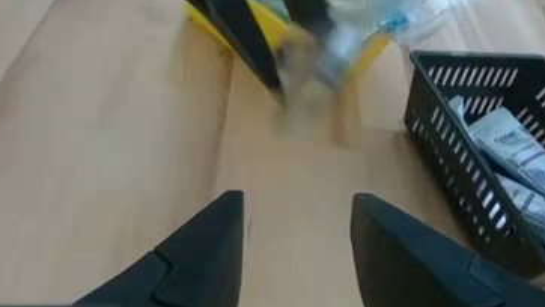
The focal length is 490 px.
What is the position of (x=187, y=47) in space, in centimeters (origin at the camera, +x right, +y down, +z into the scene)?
(-6.2, -7.7, 34.9)

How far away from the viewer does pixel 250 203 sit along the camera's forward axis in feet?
0.888

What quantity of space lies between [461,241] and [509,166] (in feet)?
0.234

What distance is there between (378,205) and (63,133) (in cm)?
22.5

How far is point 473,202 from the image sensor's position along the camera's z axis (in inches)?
10.68

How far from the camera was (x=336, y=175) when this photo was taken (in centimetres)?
29.9

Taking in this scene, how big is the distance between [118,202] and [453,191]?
189mm

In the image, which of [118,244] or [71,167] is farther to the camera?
[71,167]

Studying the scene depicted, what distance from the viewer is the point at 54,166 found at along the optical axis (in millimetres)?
258

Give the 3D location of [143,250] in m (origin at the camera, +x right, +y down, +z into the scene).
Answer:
(-0.063, 0.047, 0.238)

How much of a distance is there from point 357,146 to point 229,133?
0.275 feet

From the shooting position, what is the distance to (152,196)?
0.852 feet

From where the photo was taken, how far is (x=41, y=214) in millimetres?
238

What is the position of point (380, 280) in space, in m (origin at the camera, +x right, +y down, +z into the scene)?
(0.019, 0.023, 0.089)

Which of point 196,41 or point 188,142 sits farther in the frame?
point 196,41

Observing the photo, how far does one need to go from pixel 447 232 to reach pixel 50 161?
0.743 feet

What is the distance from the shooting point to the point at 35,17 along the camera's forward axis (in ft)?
1.101

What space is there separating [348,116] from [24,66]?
0.701ft

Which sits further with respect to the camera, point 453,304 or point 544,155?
point 544,155

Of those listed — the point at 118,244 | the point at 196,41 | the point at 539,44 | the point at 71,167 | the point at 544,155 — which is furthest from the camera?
the point at 539,44

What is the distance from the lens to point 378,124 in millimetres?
338

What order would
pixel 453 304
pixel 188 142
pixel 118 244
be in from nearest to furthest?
pixel 453 304 → pixel 118 244 → pixel 188 142

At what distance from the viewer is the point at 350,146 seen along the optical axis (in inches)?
12.48
